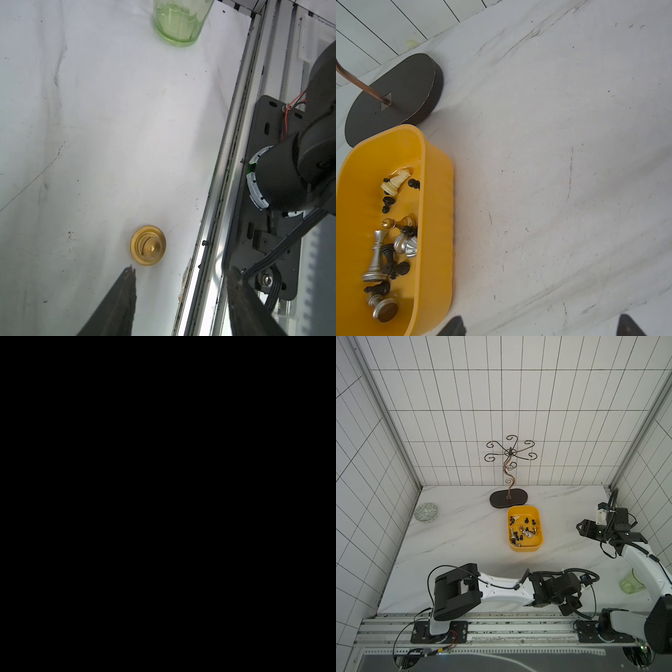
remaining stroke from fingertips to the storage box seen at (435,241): 15.0 cm
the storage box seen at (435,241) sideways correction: Left by 11.8 cm
